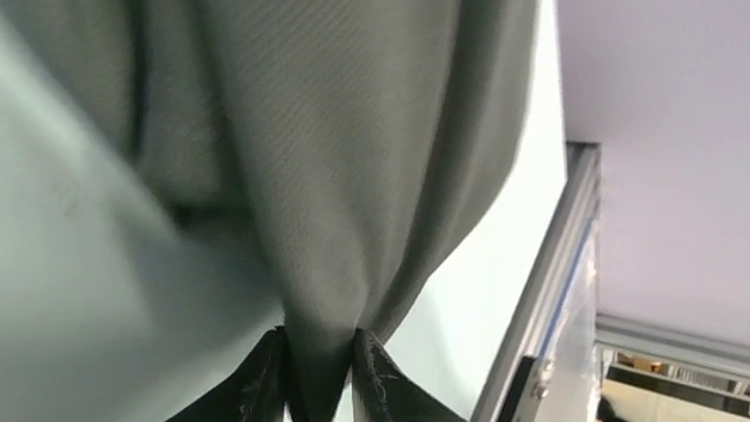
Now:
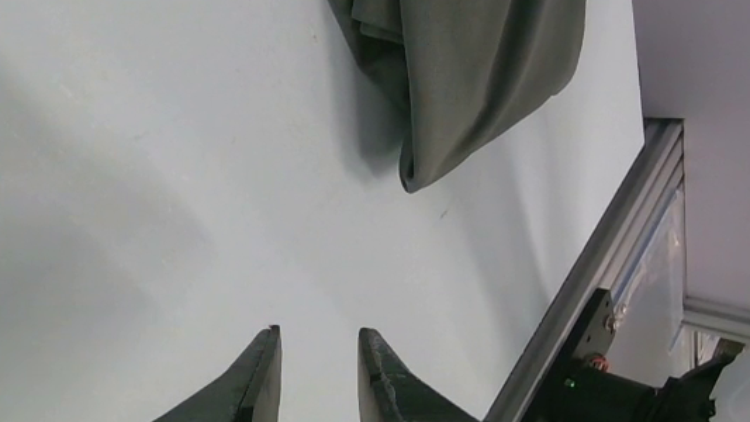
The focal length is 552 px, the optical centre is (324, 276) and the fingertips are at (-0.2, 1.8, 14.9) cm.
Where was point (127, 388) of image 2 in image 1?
out of view
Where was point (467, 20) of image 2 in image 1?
[371, 151]
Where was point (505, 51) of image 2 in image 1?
[431, 181]
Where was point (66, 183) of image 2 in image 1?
out of view
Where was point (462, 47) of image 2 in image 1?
[360, 195]
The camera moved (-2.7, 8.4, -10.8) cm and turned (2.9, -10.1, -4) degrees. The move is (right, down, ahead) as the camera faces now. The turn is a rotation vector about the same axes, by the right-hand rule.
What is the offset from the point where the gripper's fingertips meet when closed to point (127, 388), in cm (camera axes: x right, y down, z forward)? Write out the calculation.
Same point in image 1: out of view, so can't triangulate
Estimated depth: about 19.3 cm
Right of the camera = (x - centre x) * depth / focal length = (127 - 324) * 19.3 / 552 = -6.9 cm
Down from the camera = (y - centre y) * depth / focal length = (388 - 276) * 19.3 / 552 = 3.9 cm
From the fingertips = (right, down, depth) - fingertips = (-6.9, 3.9, 19.3) - (-0.2, 1.8, 14.9) = (-6.7, 2.1, 4.4) cm
Between the fingers? no
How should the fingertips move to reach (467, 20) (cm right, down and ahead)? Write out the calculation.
Same point in image 1: (371, 151)
Lens distortion: small
Without the rotation = (371, 151) rotated by (-2.9, 10.1, 4) degrees = (478, 184)
Shift in y = 184 - 20 = 164 px
Pixels from centre = 184 - 276 = -92 px
Depth = (focal length * move down - pixels from centre * move ahead) / shift = (552 * 8.4 - (-92) * (-10.8)) / 164 = (4636.8 - 993.6) / 164 = 3643.2 / 164 = 22.2 cm
Right of the camera = (x - centre x) * depth / focal length = (467 - 324) * 22.2 / 552 = 5.8 cm
Down from the camera = (y - centre y) * depth / focal length = (20 - 276) * 22.2 / 552 = -10.3 cm
From the fingertips = (right, down, depth) - fingertips = (5.8, -10.3, 22.2) - (-0.2, 1.8, 14.9) = (6.0, -12.1, 7.3) cm
Between the fingers? no
